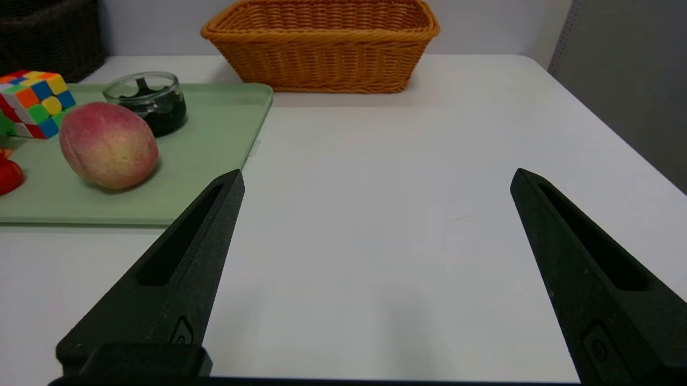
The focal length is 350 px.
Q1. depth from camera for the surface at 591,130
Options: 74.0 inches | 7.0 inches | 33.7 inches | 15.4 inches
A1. 15.4 inches

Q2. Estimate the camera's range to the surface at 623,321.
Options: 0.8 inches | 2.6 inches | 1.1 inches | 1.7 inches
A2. 2.6 inches

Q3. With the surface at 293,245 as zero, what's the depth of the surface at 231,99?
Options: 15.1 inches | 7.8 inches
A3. 7.8 inches

